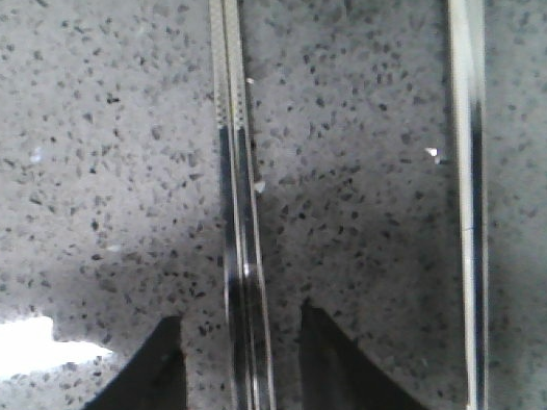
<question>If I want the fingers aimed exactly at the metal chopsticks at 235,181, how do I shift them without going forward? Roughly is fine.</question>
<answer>Move the gripper 0.00 m to the left and 0.03 m up.</answer>
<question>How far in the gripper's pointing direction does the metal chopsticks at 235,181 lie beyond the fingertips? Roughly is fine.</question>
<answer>Around 0.03 m forward.</answer>
